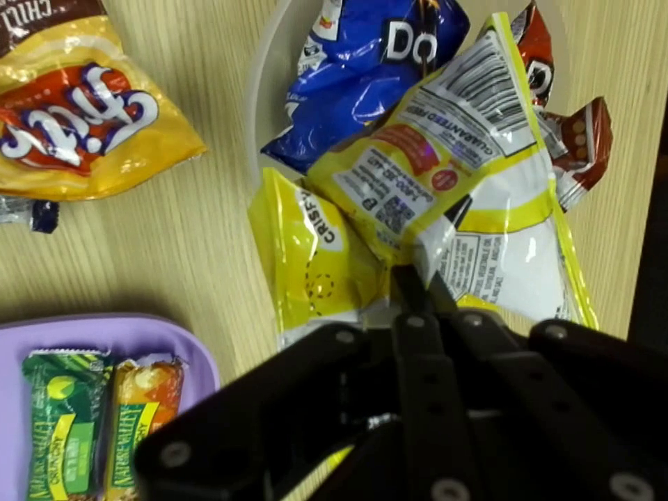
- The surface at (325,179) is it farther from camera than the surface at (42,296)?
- no
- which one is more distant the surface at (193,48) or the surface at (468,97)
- the surface at (193,48)
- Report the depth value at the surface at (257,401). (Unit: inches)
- roughly 3.9 inches
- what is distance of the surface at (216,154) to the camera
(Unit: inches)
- roughly 12.7 inches
